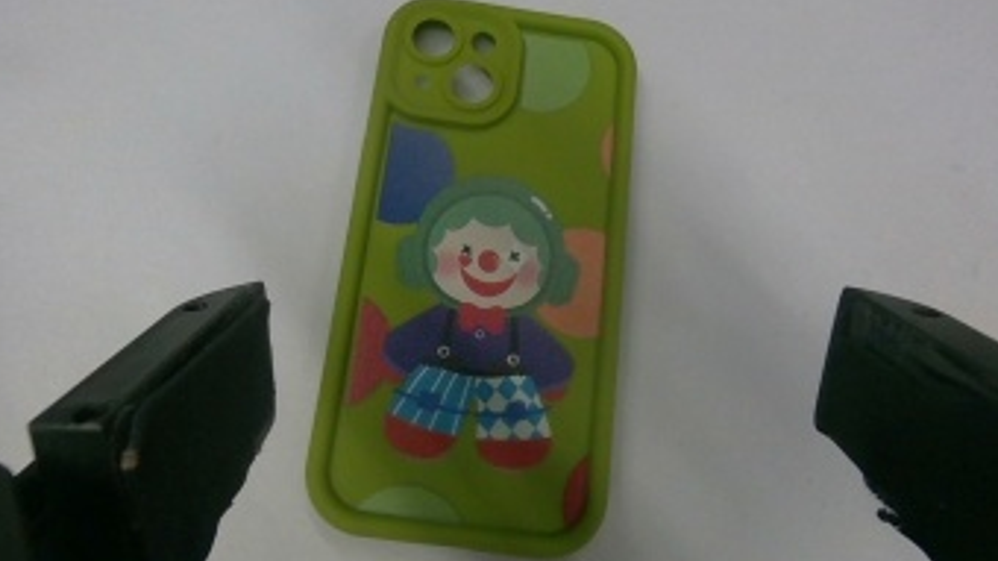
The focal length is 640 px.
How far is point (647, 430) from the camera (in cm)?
17.4
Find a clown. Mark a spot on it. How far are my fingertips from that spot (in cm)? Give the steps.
Where the fingertips would meet: pixel (531, 317), depth ≈ 11.2 cm
Clown: pixel (482, 362), depth ≈ 16.5 cm
Forward = object depth - fingertip depth = 16.5 - 11.2 = 5.3 cm
Right of the fingertips ≈ -0.8 cm
Down from the fingertips ≈ 1.5 cm
Distance = sqrt(forward^2 + right^2 + down^2) = sqrt(5.3^2 + (-0.8)^2 + 1.5^2) = 5.6 cm
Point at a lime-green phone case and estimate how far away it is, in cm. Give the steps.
Location: (462, 430)
Edge pixels: (447, 541), (531, 13)
Apparent size = sqrt((531 - 447)^2 + (541 - 13)^2) = 535 px
Actual size ≈ 14.7 cm
Distance from the camera = focal length * actual size / apparent size = 640 * 14.7 / 535 = 17.6 cm
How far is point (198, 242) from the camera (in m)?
0.178
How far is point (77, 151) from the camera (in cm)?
18.3
